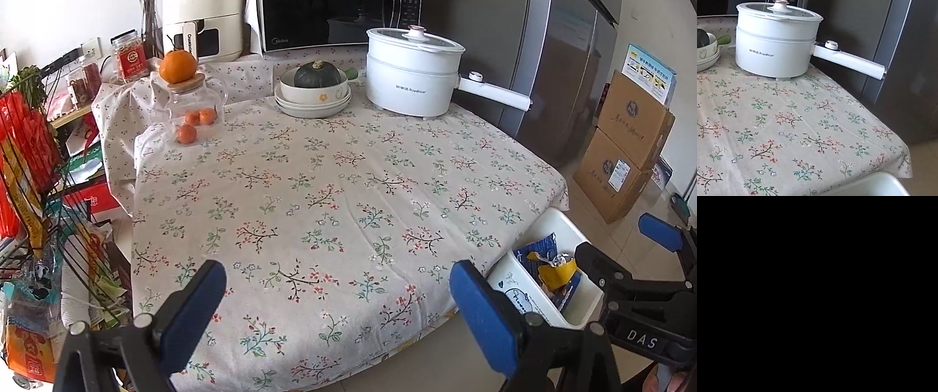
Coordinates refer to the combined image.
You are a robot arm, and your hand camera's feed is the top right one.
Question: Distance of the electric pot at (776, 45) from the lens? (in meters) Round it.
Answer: The depth is 0.52 meters.

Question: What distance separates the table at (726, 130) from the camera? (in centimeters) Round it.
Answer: That's 37 centimeters.

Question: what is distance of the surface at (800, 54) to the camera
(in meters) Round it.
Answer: I'd say 0.57 meters.

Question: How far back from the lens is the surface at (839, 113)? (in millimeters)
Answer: Roughly 512 millimeters.

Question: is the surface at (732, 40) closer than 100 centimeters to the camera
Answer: Yep.

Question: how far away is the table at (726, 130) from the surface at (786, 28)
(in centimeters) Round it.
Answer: Estimated: 28 centimeters.

